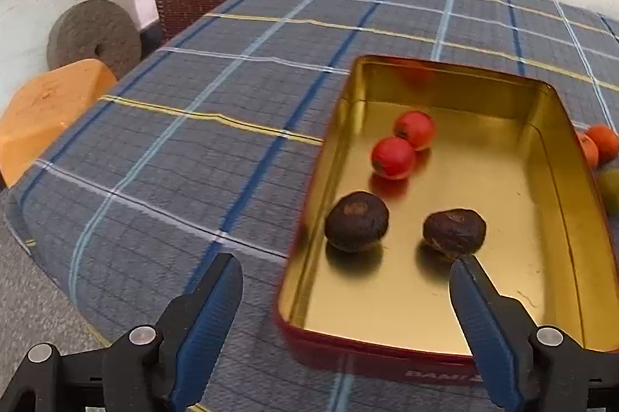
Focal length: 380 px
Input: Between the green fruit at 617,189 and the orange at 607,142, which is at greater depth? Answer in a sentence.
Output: Of the two, the green fruit at 617,189 and the orange at 607,142, the farther is the orange.
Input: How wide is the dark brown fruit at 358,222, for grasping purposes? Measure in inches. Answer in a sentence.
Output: To grasp the dark brown fruit at 358,222, the gripper must open about 1.3 inches.
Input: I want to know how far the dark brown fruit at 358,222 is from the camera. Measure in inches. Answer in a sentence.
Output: From where the picture was taken, the dark brown fruit at 358,222 is about 8.4 inches away.
